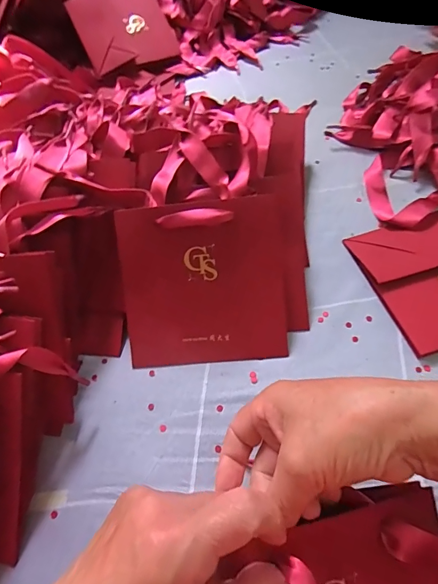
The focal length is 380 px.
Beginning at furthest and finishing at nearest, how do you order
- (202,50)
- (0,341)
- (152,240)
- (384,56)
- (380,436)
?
(202,50) → (384,56) → (152,240) → (0,341) → (380,436)

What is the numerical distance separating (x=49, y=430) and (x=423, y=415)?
0.266m

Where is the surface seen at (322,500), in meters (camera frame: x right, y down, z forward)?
(0.060, 0.122, 0.221)

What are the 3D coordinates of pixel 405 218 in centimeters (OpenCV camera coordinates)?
(18.9, -7.4, 38.5)

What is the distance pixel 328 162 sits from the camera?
1.529 ft

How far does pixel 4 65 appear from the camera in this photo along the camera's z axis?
441 mm

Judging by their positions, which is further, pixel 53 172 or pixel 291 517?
pixel 53 172

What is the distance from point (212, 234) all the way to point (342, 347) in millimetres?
149

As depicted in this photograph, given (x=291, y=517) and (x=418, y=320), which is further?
(x=418, y=320)

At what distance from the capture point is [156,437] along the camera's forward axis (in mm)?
303

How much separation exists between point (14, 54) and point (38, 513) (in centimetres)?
50.7

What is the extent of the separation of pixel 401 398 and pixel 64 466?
0.255 meters

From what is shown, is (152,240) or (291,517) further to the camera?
(152,240)

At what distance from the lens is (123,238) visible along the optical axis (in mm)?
321

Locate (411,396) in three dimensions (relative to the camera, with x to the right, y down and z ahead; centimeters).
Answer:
(9.3, 5.1, 18.4)

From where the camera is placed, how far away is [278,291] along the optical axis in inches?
12.93

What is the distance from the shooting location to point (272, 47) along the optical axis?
2.124 feet

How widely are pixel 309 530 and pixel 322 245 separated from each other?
26.3 centimetres

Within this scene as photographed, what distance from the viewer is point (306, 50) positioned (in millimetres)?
630

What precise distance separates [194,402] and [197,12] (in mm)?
670

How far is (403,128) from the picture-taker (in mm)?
443

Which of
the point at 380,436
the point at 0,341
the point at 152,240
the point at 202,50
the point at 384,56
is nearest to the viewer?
the point at 380,436

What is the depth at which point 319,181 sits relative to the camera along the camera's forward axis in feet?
1.461
